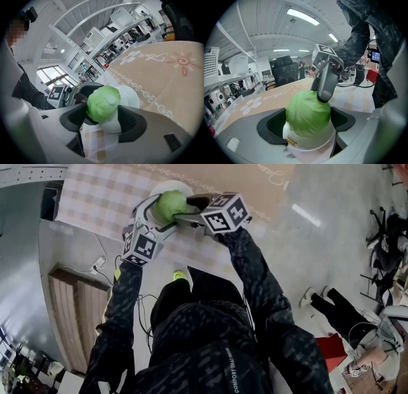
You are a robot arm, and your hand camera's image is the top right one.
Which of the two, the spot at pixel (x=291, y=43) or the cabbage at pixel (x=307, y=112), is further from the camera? The spot at pixel (x=291, y=43).
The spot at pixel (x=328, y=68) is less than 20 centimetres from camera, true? Yep.
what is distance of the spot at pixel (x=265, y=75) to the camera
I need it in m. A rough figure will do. ~3.78 metres.
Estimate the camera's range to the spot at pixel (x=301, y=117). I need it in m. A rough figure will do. ~0.08 metres.
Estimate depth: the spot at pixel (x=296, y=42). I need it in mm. ~2925 millimetres.
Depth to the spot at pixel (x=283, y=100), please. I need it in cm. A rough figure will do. ~22 centimetres.
